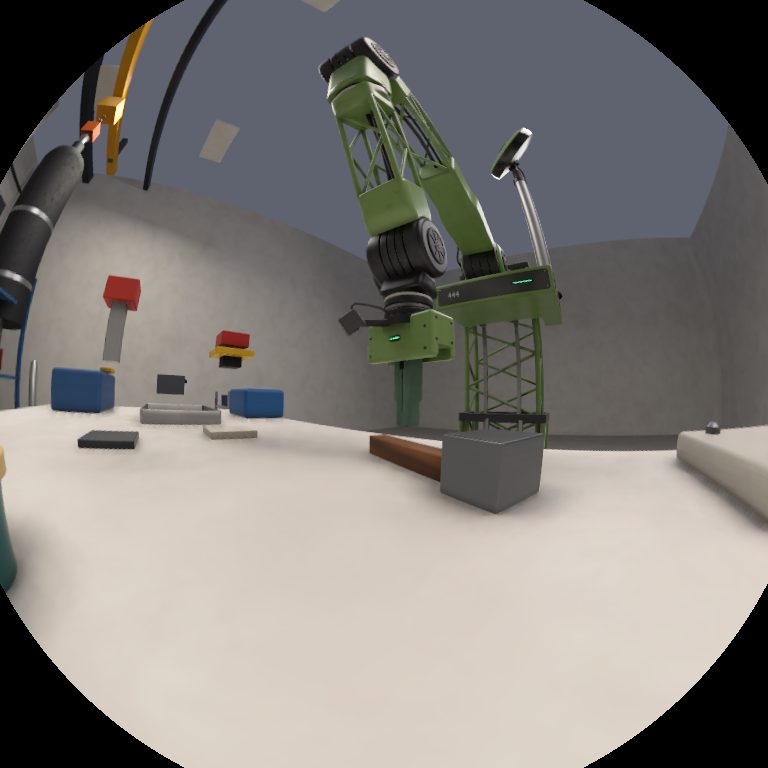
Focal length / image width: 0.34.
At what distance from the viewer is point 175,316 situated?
3.647 m

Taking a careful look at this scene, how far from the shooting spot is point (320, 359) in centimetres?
626.9

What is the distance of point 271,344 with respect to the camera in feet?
17.283

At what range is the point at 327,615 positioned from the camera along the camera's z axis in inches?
2.53

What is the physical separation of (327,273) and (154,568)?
7.186m

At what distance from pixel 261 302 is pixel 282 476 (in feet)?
18.946

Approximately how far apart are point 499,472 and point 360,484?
123mm

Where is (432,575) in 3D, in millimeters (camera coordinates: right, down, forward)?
(21, 83, 90)

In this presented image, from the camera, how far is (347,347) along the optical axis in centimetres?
694.5

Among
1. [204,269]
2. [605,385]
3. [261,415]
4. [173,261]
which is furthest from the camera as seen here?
[605,385]

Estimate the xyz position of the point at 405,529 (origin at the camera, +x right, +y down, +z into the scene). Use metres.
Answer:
(0.013, 0.085, 0.136)

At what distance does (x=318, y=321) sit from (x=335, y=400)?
2.049 metres

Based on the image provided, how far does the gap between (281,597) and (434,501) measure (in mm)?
134

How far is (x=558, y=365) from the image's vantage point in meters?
5.702

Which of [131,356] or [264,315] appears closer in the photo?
[131,356]

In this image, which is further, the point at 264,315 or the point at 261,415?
the point at 264,315

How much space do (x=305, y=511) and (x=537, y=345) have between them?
82.3 cm

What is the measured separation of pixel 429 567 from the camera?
9.7 cm

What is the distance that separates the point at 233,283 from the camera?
14.856 ft

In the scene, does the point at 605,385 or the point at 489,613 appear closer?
the point at 489,613

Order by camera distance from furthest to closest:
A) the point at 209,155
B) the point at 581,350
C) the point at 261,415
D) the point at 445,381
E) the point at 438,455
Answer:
the point at 445,381, the point at 581,350, the point at 209,155, the point at 261,415, the point at 438,455

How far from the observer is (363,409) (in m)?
7.343

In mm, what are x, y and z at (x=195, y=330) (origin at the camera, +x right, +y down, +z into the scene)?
(-3576, -1015, 3979)
